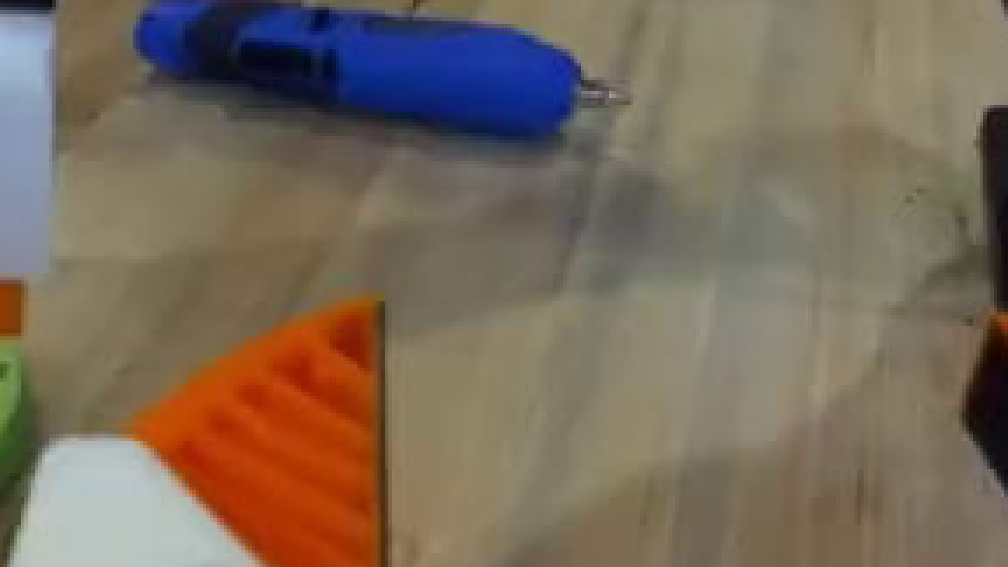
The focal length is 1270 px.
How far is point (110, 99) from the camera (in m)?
0.593
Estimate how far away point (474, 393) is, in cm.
42.9
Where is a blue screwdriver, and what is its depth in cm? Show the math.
Position in the image: (460, 75)
Opposite edges: (142, 22), (625, 102)
Apparent size = sqrt((625 - 142)**2 + (102 - 22)**2) = 490 px
True size ~ 22.4 cm
Distance from the camera = focal length * true size / apparent size = 1270 * 22.4 / 490 = 58.1 cm
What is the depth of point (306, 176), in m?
0.538
